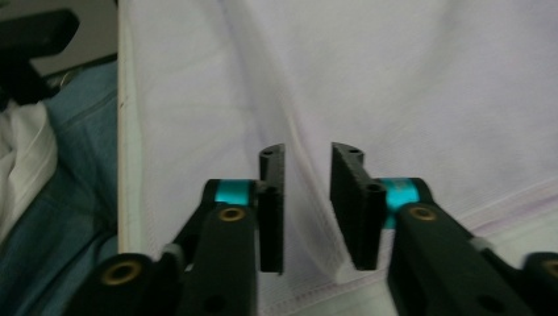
Q1. If I'm looking through this camera, how far away is the point at (424, 54) in cm?
A1. 18.8 cm

Q2. How far away does the point at (316, 74) sit from the point where this was shot in cm?
A2. 19.6 cm

Q3. Is the camera more than 11 cm away from the point at (280, 48)? Yes or no?
A3. yes

Q4. From the point at (316, 74), how far is the point at (550, 191) in cm?
A4. 13.9 cm

Q5. For this image, determine the depth of the point at (550, 191). [cm]
A5. 12.9 cm

